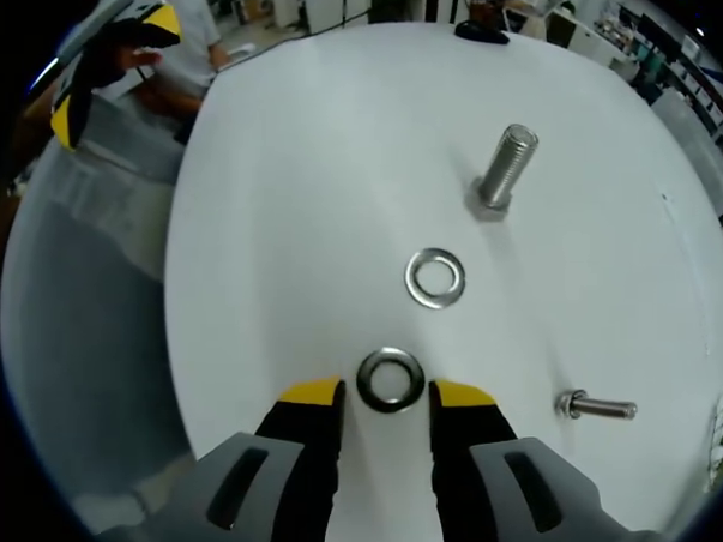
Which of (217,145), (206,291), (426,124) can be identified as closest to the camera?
(206,291)

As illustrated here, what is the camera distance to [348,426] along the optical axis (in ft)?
0.383

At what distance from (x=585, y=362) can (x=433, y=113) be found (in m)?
0.227

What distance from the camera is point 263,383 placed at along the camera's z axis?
0.420 feet

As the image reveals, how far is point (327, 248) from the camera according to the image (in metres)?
0.151

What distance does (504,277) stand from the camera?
13.4 centimetres

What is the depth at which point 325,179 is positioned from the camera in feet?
0.553

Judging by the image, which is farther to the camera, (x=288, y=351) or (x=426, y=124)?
(x=426, y=124)

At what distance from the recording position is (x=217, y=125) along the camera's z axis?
8.52 inches

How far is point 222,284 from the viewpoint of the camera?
0.150m

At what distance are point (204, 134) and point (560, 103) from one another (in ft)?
1.403

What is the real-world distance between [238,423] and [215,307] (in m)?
0.075

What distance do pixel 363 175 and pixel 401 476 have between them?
188mm

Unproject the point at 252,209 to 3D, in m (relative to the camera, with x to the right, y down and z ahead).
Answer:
(-0.078, -0.044, 0.167)

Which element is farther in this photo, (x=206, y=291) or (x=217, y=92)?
(x=217, y=92)

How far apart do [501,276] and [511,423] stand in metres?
0.088

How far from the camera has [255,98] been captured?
22.4 cm

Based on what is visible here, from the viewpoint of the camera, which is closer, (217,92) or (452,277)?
(452,277)

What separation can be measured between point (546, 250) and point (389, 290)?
0.358 feet

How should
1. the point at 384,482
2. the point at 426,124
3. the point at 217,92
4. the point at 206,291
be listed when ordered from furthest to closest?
the point at 217,92
the point at 426,124
the point at 206,291
the point at 384,482

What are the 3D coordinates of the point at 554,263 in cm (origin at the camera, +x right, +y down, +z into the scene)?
(12.6, -0.5, 13.3)

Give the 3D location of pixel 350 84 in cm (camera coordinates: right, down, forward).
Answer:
(-1.4, -19.2, 21.2)

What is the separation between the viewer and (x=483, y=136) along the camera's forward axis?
173 millimetres
